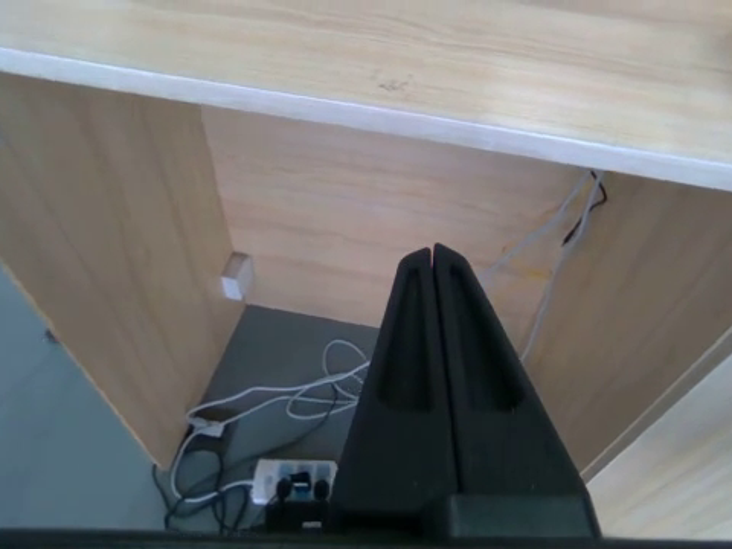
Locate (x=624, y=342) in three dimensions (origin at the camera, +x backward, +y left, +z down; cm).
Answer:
(-66.8, -36.0, 9.4)

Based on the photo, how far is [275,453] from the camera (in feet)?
3.723

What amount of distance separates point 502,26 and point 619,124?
0.151m

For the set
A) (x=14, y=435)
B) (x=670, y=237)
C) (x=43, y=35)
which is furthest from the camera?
(x=14, y=435)

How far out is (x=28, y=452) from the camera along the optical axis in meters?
1.134

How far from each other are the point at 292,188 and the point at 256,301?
42.7cm

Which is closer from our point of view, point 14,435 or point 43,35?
point 43,35

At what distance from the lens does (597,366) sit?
74.5 centimetres

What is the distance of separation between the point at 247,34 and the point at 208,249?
750 millimetres

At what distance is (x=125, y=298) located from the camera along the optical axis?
83.3 cm

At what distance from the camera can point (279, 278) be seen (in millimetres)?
1271

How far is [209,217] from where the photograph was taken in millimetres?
1065

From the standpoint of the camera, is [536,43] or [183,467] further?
[183,467]

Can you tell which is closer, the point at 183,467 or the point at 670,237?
the point at 670,237

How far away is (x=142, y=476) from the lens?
3.619 ft

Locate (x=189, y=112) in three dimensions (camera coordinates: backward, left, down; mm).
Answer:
(-915, 307, -287)

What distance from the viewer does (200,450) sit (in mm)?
1138

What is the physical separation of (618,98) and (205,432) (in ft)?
3.561

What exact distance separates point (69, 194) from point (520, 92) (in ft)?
1.911

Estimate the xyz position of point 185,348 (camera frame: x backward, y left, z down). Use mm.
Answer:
(-1072, 372, 156)

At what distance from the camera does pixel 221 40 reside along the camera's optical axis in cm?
37.7

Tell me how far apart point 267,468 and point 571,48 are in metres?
0.986

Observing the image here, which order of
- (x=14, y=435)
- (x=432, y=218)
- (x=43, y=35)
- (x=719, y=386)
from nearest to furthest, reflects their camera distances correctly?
(x=43, y=35) → (x=719, y=386) → (x=432, y=218) → (x=14, y=435)
